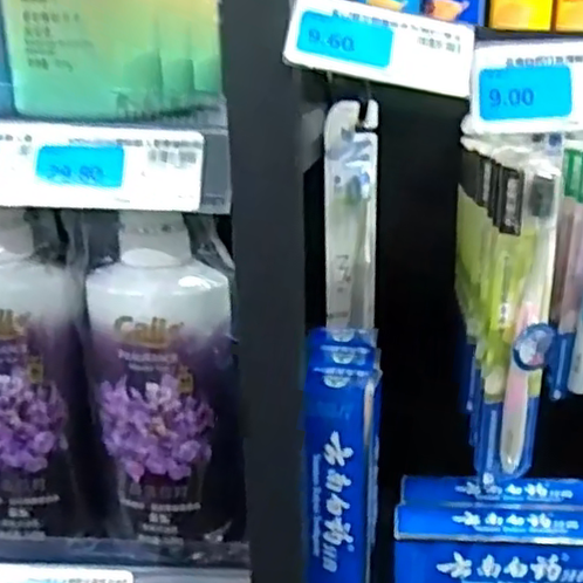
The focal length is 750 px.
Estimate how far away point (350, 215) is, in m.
0.603
